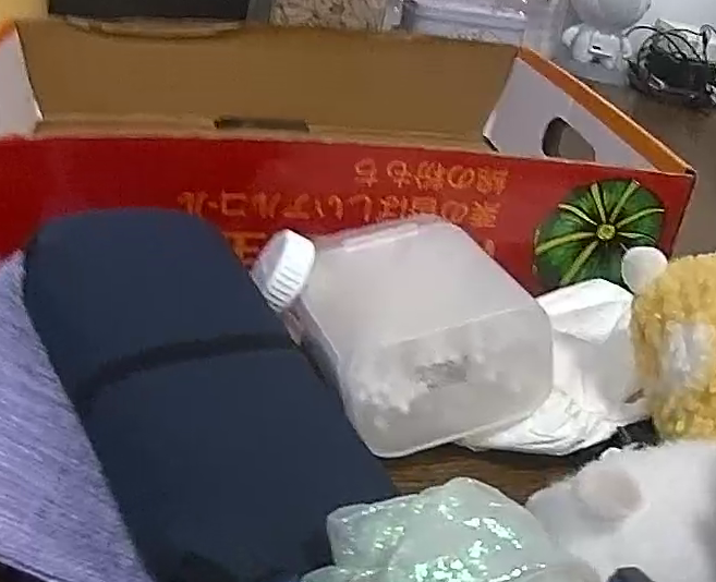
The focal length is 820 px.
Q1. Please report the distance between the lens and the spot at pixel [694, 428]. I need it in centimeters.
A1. 20.8

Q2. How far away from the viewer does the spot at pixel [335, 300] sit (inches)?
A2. 9.8

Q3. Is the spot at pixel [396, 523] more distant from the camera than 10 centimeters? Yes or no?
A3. Yes.

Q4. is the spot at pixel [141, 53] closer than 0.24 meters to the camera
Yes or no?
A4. No.

